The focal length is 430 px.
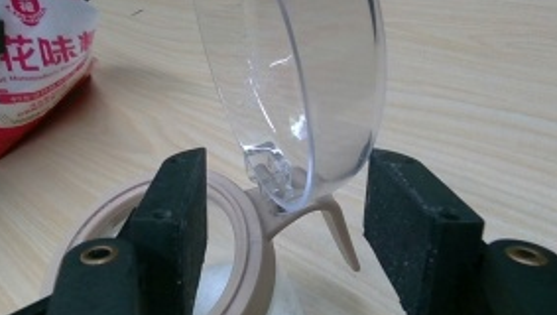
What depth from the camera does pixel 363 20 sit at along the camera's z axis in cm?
8.0

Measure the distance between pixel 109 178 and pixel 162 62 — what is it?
13.7 cm

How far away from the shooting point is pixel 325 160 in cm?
9.2

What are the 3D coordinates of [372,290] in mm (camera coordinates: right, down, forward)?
(46, 65, 212)

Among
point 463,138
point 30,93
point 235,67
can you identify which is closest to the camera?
point 235,67

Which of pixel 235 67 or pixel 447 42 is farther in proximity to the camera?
pixel 447 42

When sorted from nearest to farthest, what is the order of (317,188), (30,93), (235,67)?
(317,188) → (235,67) → (30,93)

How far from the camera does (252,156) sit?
0.467 feet

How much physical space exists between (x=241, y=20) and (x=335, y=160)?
0.066 m

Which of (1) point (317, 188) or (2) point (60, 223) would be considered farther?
(2) point (60, 223)

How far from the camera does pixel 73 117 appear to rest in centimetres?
36.9

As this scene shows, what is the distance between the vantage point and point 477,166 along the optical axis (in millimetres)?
245

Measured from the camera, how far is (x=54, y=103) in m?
0.350

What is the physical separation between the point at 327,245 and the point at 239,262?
0.108 meters

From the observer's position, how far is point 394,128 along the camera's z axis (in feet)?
0.906

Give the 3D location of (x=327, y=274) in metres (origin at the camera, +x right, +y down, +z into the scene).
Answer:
(0.025, 0.060, 0.222)

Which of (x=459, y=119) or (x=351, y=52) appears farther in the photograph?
(x=459, y=119)

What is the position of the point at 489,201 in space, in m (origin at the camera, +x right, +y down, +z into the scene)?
(0.109, 0.023, 0.229)

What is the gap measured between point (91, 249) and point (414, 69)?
11.05 inches

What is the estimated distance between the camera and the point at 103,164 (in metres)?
0.317

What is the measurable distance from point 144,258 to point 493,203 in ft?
0.676

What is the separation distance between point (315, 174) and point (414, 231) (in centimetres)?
2.3

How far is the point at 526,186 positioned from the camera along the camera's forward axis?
0.231m
